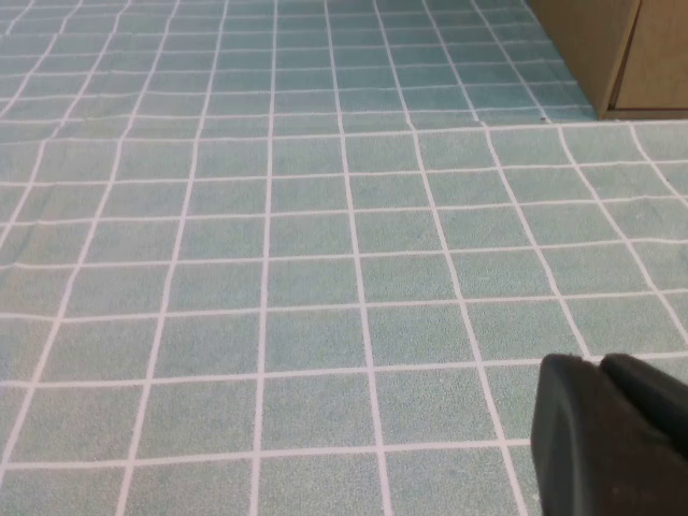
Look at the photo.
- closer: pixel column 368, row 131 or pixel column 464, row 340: pixel column 464, row 340
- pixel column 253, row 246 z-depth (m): 0.339
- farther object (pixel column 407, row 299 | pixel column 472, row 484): pixel column 407, row 299
